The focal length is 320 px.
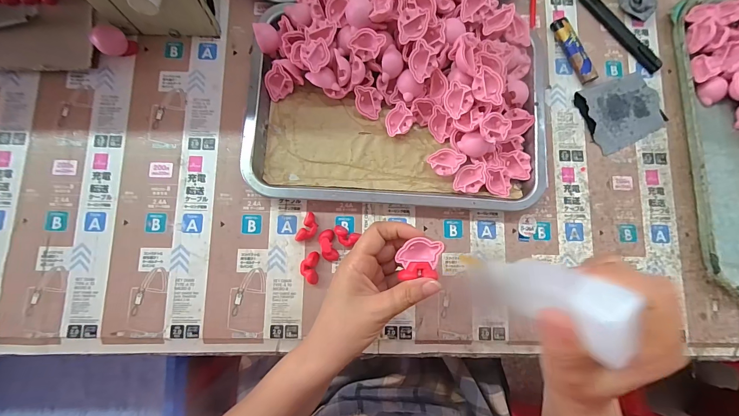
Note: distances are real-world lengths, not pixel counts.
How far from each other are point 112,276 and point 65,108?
18.2 cm

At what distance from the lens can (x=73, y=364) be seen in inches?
21.08

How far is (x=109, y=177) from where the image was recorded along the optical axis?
331 millimetres

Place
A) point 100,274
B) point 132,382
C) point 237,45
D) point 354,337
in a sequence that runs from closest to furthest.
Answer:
point 354,337
point 100,274
point 237,45
point 132,382

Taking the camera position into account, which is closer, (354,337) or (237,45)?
(354,337)

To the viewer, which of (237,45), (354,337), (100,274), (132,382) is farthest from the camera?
(132,382)

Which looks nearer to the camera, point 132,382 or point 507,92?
point 507,92

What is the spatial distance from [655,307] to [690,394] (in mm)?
1304

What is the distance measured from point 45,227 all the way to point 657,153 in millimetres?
651

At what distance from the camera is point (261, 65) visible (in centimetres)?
33.9

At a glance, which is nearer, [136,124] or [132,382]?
[136,124]

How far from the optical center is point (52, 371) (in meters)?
0.532

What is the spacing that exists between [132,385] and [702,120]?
886mm

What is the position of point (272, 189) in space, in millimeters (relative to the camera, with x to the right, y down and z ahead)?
(-96, -18, 319)

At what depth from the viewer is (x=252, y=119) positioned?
1.089ft

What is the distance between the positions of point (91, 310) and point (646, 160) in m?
0.605

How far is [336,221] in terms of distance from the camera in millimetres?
339

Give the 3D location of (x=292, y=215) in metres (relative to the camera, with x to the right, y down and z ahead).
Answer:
(-0.081, 0.008, 0.340)

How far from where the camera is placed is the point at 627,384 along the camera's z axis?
0.172 metres

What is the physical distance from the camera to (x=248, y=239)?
1.086ft

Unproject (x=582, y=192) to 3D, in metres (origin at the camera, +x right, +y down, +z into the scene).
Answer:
(0.235, -0.018, 0.356)

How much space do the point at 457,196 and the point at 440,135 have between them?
0.226 feet

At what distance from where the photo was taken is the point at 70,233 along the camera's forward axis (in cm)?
32.1
